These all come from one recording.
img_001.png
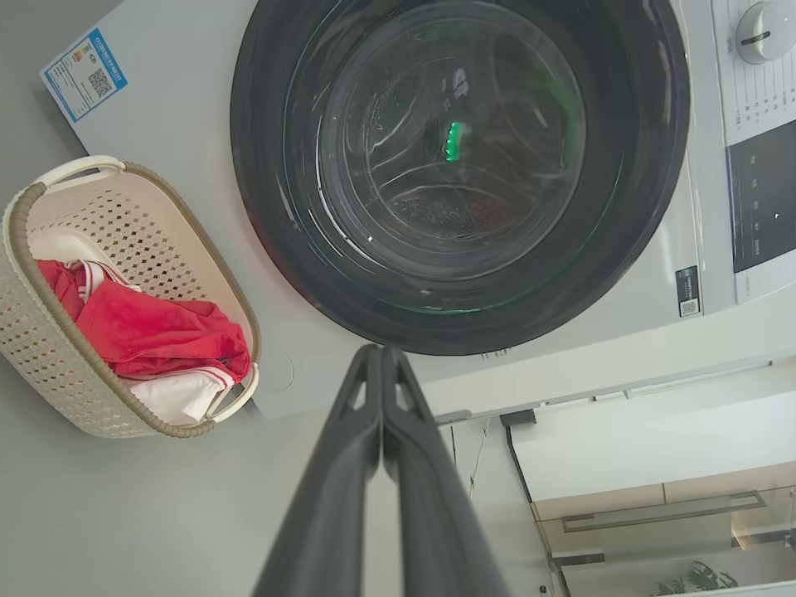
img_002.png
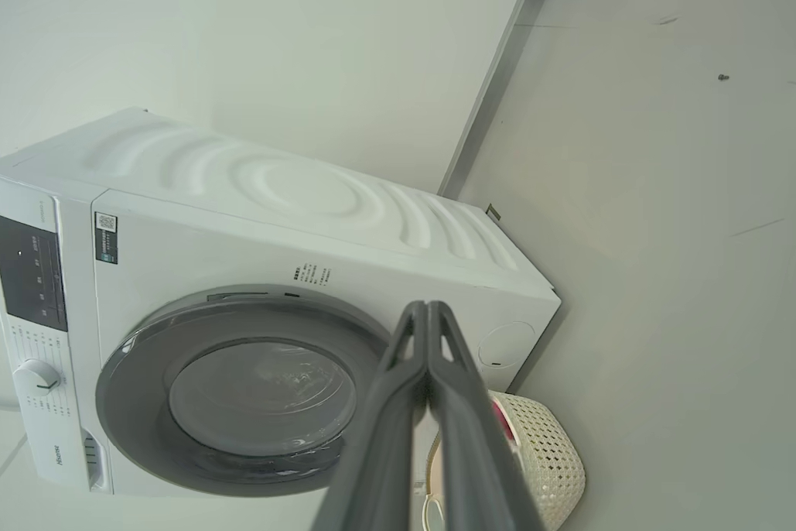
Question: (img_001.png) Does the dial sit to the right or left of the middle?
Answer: right

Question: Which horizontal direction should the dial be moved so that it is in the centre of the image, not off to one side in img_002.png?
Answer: right

